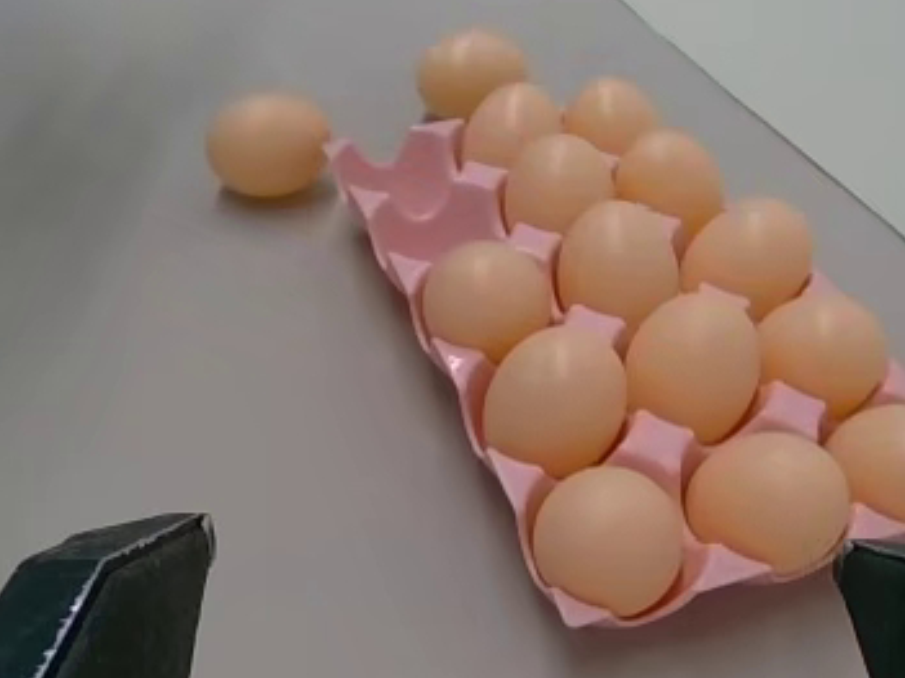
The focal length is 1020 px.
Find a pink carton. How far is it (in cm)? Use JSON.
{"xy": [416, 202], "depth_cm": 39.5}
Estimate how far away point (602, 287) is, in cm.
32.3
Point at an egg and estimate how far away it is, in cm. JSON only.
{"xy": [607, 542], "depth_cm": 25.3}
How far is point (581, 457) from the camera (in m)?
0.29
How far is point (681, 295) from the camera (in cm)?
34.6
